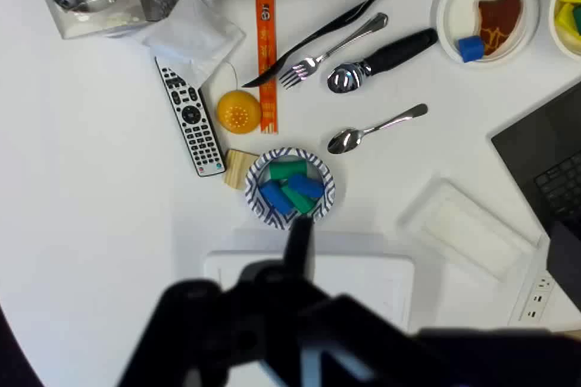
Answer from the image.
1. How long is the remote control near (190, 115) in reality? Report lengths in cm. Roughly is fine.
17 centimetres
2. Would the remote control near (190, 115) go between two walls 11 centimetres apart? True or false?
true
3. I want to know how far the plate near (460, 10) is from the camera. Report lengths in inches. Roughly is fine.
26 inches
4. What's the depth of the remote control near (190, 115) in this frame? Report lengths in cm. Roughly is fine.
69 centimetres
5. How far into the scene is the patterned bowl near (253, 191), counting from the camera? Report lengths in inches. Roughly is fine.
30 inches
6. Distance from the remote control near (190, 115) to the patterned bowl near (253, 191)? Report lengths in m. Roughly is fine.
0.16 metres
